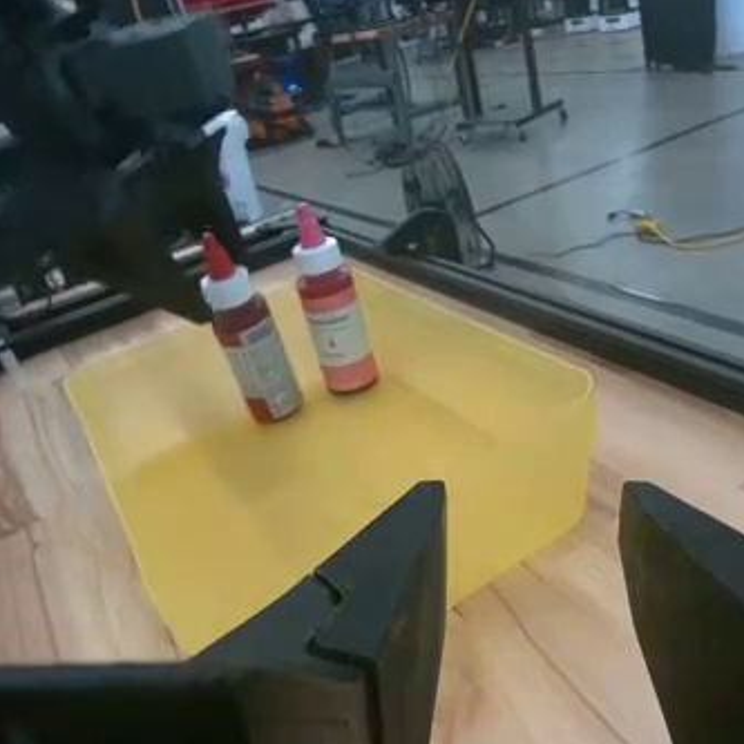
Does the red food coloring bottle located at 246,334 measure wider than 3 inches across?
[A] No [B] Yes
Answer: [A]
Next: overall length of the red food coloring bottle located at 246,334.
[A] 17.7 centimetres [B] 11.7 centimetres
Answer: [B]
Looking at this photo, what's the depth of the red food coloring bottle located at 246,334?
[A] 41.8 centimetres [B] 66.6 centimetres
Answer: [A]
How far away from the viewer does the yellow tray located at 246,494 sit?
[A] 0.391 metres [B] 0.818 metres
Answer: [A]
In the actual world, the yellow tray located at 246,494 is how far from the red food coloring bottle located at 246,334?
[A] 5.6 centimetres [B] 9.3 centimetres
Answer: [B]
